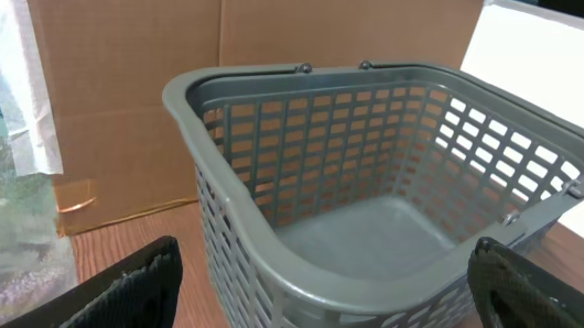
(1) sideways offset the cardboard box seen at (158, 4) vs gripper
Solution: Close to 191 mm left.
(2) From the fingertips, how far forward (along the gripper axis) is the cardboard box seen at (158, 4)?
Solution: Approx. 361 mm.
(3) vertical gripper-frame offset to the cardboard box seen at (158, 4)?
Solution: 22 mm up in the tool frame.
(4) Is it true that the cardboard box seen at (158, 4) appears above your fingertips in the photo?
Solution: Yes.
